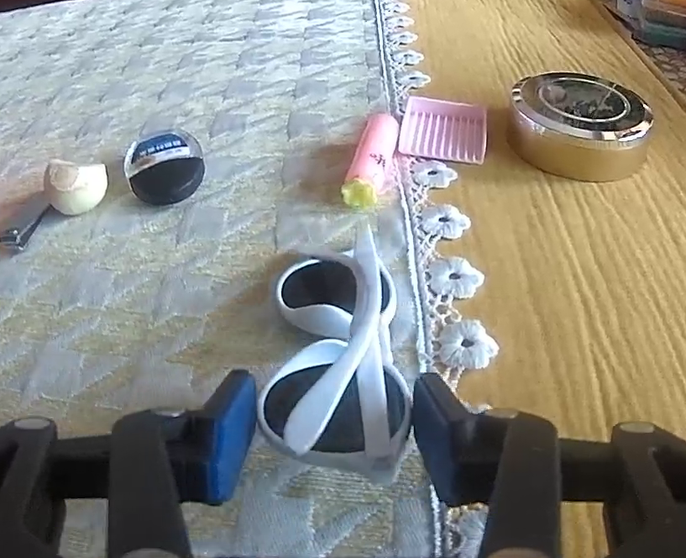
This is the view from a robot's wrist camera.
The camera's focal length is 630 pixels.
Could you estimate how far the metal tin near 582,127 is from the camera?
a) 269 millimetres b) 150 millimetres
a
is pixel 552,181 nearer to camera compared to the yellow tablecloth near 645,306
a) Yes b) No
b
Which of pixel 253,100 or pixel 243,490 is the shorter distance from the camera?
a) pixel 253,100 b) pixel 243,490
b
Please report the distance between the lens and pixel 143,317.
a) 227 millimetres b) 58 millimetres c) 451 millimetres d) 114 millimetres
a
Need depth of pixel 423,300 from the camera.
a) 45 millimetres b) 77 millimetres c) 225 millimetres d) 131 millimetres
c
